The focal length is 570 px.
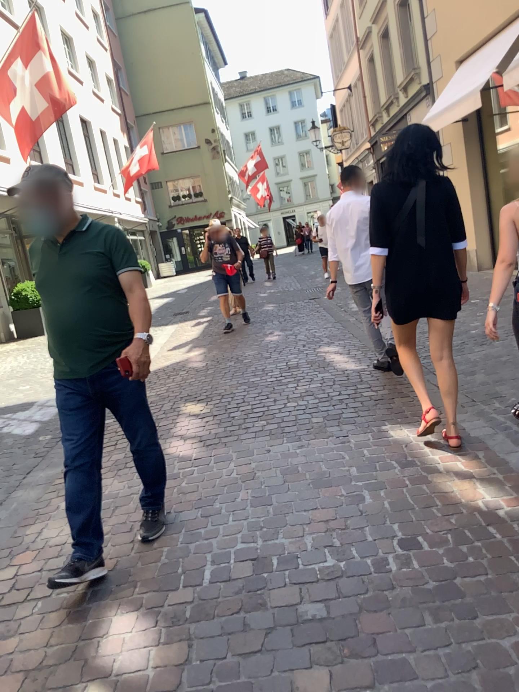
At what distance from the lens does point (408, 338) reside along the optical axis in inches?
135

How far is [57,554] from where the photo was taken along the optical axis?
2.69 metres

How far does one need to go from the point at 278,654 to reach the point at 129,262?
5.23 feet

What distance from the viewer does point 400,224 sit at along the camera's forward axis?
9.71 ft

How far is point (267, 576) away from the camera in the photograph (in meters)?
2.21

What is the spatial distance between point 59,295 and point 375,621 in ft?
5.57

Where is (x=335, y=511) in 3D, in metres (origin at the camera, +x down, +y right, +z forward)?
(0.76, 0.34, 2.63)

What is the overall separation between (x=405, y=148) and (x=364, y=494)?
1.74 metres

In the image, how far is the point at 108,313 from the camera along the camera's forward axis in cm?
241

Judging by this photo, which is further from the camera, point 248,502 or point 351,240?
point 351,240

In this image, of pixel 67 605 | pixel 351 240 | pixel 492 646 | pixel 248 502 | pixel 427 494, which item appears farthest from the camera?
pixel 351 240

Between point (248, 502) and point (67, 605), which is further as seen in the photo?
point (248, 502)

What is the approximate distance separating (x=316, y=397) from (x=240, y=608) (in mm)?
2510

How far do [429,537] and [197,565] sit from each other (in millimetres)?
949

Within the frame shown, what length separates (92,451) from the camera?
2.46 m

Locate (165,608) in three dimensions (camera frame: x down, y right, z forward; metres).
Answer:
(0.97, -0.35, 2.11)

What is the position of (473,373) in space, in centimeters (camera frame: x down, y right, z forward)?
(22, 163, 439)

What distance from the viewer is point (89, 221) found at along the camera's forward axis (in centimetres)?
258

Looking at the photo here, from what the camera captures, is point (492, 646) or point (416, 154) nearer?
point (492, 646)

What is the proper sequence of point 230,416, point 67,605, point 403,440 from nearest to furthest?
1. point 67,605
2. point 403,440
3. point 230,416

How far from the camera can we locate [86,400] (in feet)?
8.05

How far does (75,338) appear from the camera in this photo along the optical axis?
2.36 metres

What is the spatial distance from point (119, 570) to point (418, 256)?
2.08m
